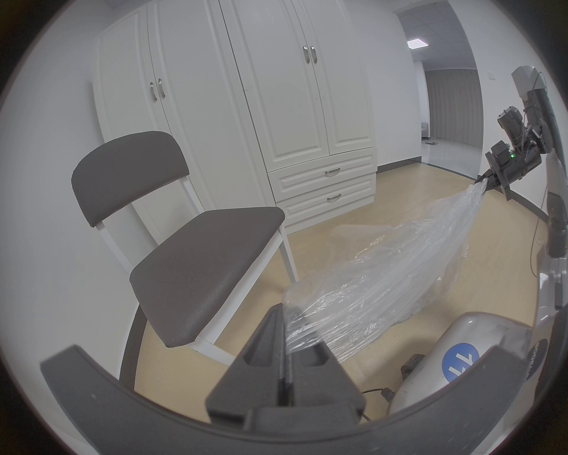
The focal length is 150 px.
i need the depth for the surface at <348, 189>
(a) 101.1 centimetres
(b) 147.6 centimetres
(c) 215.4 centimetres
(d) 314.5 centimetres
(a) 101.1 centimetres
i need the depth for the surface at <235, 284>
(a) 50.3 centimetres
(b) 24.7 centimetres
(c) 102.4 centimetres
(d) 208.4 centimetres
(b) 24.7 centimetres
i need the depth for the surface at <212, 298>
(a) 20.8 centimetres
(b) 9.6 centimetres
(a) 20.8 centimetres
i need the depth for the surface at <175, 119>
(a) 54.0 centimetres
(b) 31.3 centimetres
(a) 54.0 centimetres
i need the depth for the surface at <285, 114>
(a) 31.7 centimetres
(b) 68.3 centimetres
(b) 68.3 centimetres
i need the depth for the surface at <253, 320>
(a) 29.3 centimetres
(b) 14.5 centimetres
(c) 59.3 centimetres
(c) 59.3 centimetres
